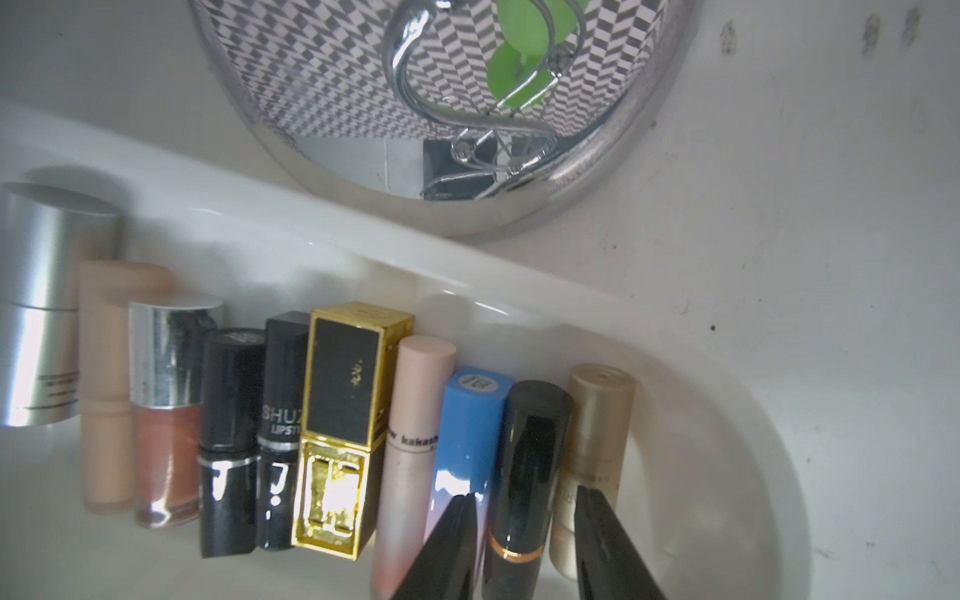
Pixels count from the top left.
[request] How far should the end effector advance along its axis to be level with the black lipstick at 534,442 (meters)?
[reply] 0.012
